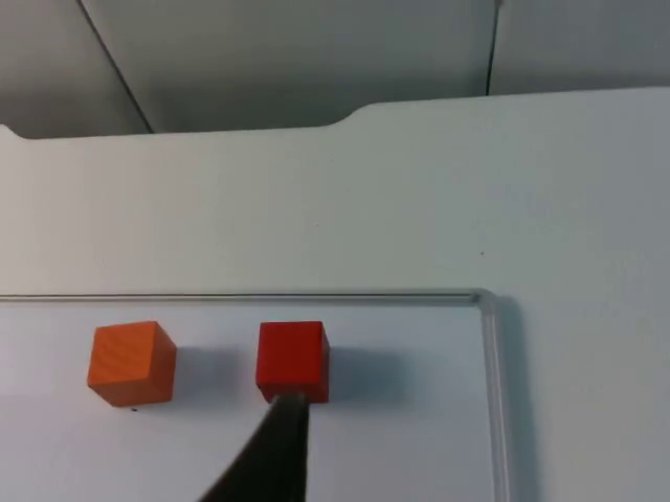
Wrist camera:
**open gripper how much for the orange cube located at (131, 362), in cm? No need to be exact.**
About 7 cm.

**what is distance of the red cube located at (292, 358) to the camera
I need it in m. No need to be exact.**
About 0.47 m.

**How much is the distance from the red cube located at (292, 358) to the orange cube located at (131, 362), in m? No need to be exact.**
About 0.12 m.

